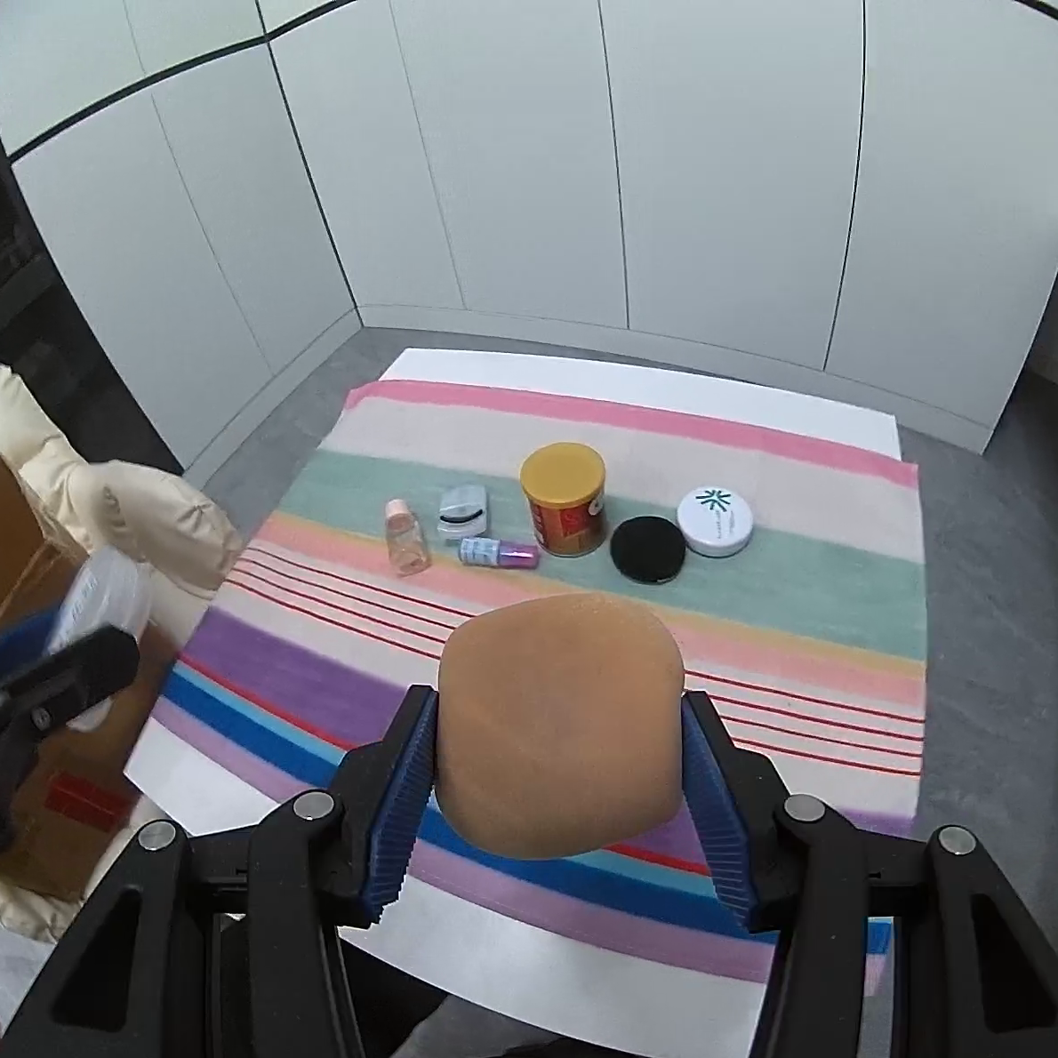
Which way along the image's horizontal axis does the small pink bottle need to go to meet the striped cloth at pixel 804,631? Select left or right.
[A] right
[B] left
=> [A] right
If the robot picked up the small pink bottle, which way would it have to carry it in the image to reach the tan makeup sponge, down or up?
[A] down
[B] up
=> [A] down
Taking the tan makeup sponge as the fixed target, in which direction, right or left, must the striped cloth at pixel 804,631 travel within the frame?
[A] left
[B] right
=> [A] left
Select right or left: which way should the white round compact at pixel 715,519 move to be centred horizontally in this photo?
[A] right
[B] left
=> [B] left
